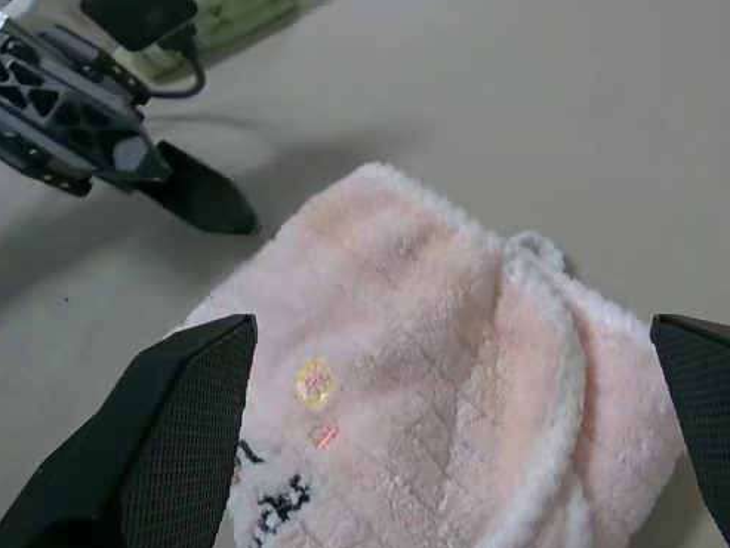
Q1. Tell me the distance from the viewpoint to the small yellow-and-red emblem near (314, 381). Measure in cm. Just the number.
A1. 19.4

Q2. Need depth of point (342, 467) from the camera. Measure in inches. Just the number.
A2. 6.8

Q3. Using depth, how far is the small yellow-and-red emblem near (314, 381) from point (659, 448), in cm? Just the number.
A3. 10.7

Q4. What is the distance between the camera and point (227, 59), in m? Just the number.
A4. 0.439

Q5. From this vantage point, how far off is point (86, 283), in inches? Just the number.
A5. 11.4

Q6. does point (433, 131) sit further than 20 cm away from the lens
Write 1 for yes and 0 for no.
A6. 1

